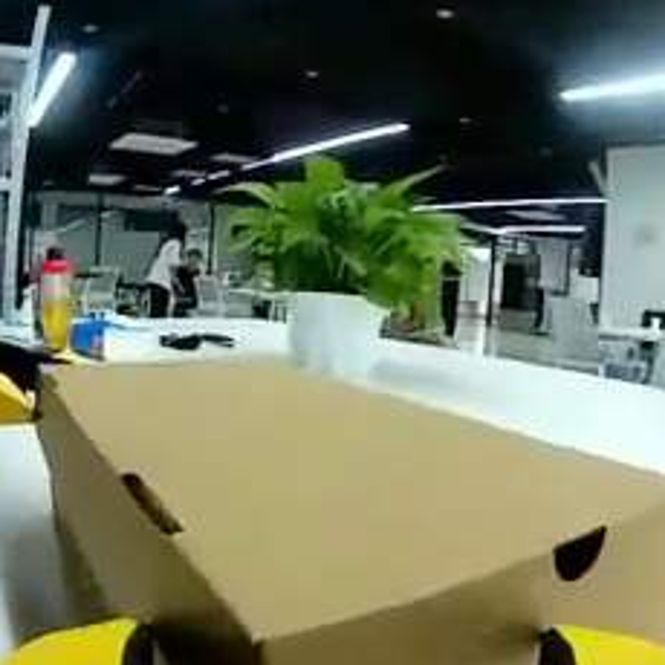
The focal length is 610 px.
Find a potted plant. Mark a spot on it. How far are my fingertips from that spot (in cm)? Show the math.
Where the fingertips would meet: pixel (374, 606), depth ≈ 12.8 cm
Potted plant: pixel (342, 244), depth ≈ 87.6 cm
Forward = object depth - fingertip depth = 87.6 - 12.8 = 74.8 cm
Right of the fingertips ≈ 1.6 cm
Down from the fingertips ≈ -22.0 cm
Straight-line distance = √(forward² + right² + down²) = √(74.8² + 1.6² + (-22.0)²) = 78.0 cm
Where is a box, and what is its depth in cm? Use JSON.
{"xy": [348, 562], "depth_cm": 10.9}
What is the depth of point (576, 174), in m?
5.037
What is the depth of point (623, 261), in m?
4.889
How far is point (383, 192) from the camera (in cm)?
90.4
